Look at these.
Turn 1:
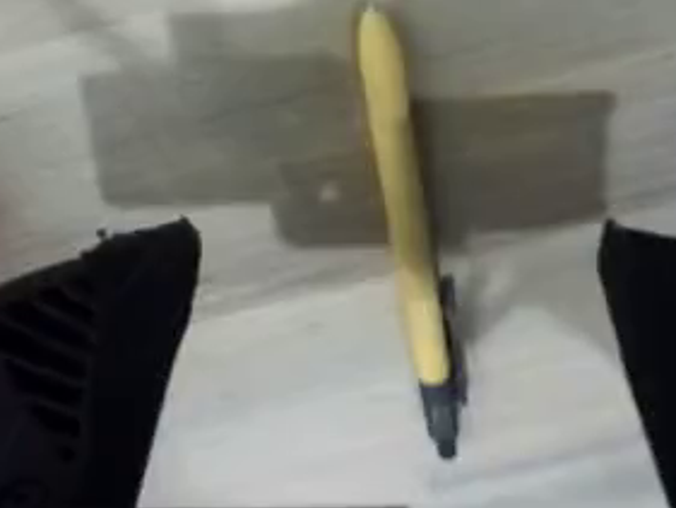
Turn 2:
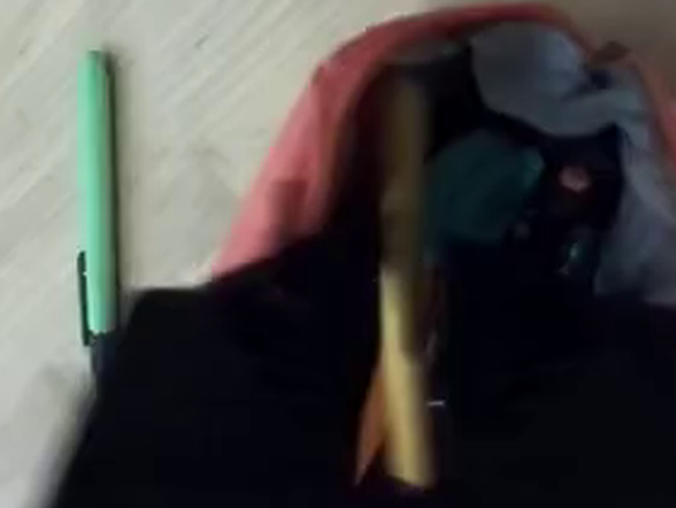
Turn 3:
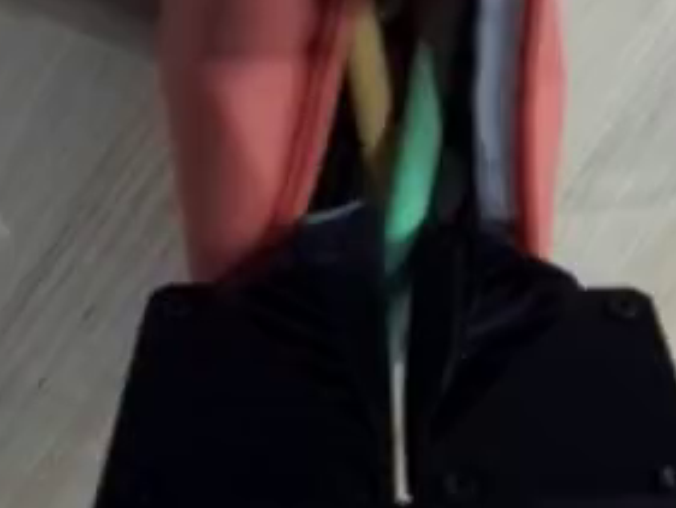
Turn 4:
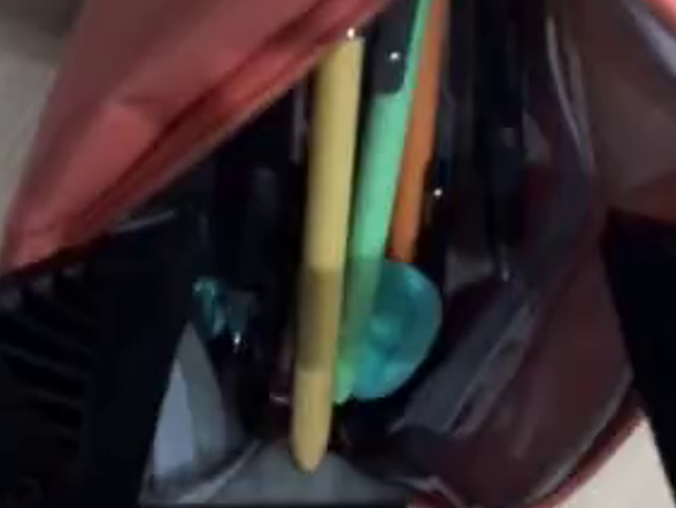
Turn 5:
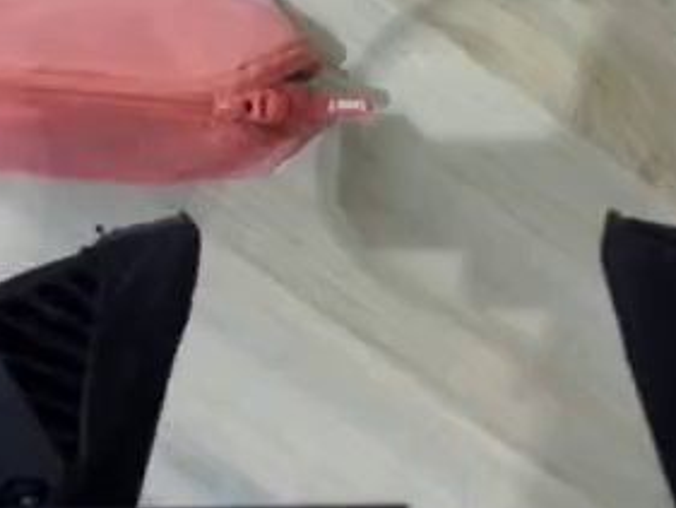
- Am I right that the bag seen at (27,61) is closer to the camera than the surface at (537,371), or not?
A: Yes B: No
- A
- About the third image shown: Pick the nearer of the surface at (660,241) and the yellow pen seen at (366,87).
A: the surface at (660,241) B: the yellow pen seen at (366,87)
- B
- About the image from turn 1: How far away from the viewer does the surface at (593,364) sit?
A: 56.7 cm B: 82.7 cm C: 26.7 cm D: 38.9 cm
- C
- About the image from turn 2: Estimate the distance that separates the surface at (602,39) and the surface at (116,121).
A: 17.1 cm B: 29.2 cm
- A
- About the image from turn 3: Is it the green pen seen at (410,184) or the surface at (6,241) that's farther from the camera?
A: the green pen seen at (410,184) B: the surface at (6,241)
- B
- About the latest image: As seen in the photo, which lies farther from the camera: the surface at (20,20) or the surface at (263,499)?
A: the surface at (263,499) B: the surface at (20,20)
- A
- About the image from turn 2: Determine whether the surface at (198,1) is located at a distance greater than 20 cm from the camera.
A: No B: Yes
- B
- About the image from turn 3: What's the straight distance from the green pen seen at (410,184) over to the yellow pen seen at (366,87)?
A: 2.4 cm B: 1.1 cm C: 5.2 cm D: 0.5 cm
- A
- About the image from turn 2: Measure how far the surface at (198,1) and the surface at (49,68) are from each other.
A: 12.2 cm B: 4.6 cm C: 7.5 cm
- C
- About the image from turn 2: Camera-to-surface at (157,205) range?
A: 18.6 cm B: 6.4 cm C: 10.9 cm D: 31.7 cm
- D
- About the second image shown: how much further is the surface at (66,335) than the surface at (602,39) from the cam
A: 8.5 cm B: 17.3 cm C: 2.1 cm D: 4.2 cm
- B
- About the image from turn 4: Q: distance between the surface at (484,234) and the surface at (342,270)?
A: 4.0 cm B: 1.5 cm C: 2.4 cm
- A
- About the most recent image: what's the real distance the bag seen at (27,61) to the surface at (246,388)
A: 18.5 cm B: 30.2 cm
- A
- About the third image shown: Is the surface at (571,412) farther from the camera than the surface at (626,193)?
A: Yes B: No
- B
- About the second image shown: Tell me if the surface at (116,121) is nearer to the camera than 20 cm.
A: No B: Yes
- A
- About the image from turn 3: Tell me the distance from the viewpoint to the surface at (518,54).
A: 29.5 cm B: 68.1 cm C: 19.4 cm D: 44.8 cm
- C
